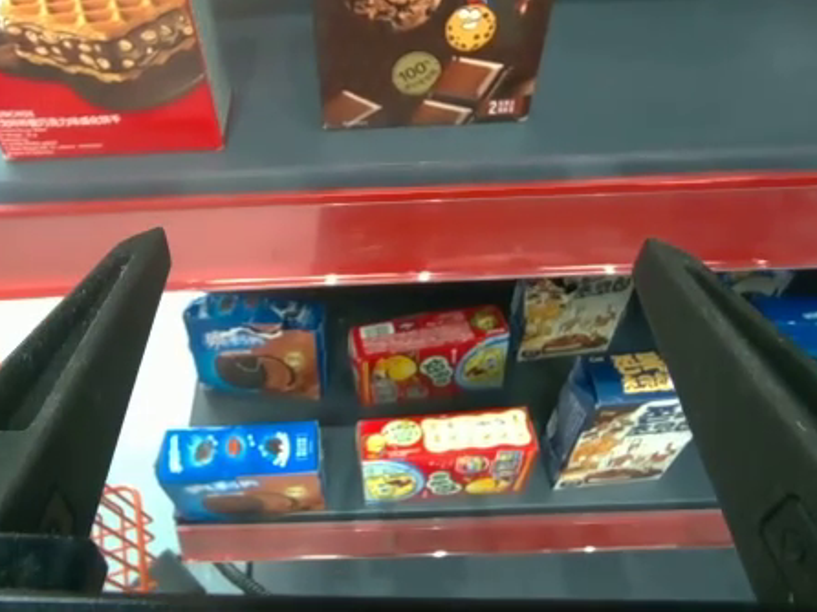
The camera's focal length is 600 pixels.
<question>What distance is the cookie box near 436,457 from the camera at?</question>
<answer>50.4 centimetres</answer>
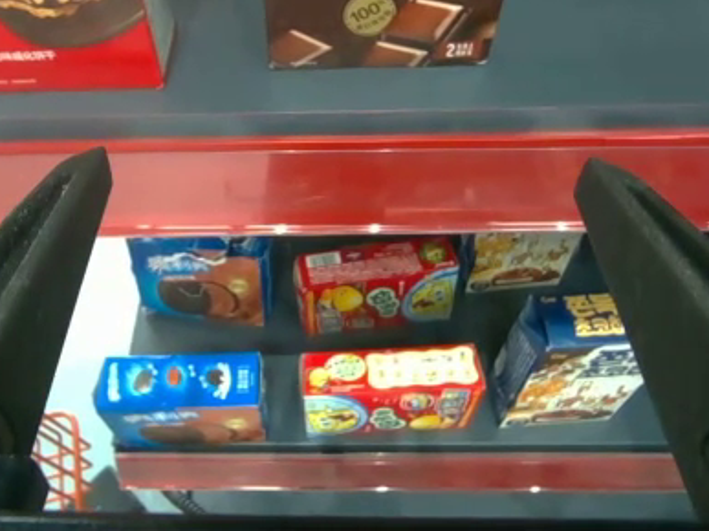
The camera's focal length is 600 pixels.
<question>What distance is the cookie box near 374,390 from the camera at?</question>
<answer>49.0 centimetres</answer>
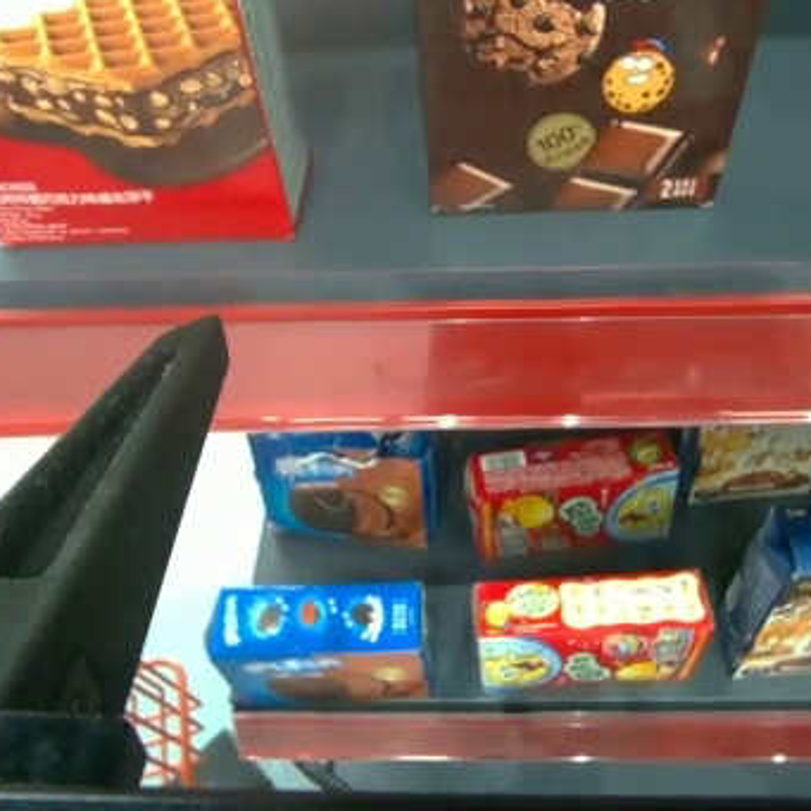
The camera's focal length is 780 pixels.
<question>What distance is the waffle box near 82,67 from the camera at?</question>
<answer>19.7 centimetres</answer>
